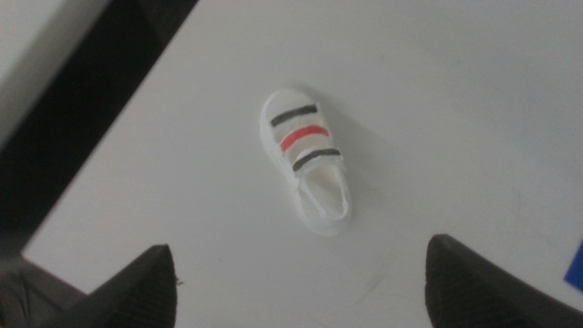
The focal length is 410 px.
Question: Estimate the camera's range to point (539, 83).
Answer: 15.7 in

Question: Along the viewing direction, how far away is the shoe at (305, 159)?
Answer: 12.4 in

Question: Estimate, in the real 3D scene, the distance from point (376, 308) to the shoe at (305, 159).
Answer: 5.7 in

